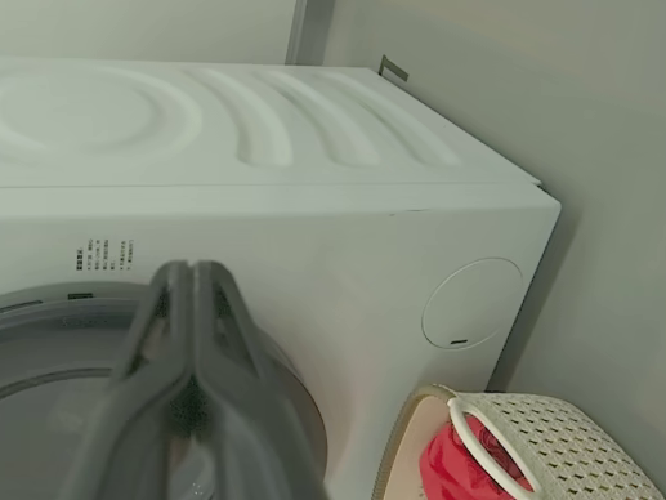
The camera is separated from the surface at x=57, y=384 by 48.7cm.
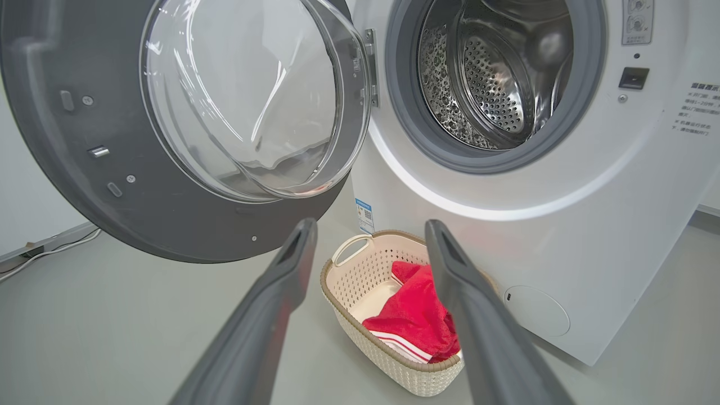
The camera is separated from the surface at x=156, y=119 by 26.2cm.
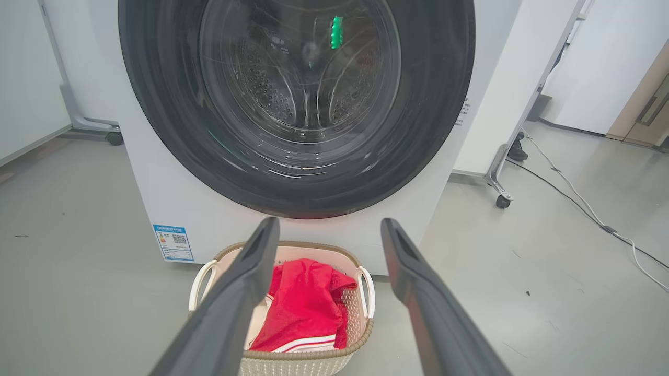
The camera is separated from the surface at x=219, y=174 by 43.0cm.
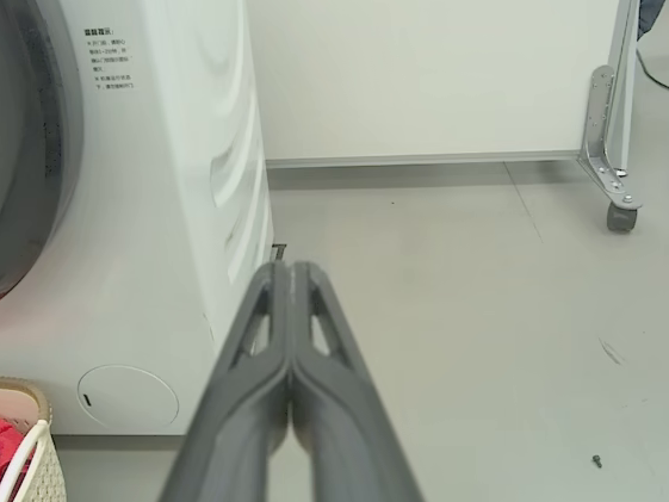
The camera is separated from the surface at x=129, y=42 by 39.0cm.
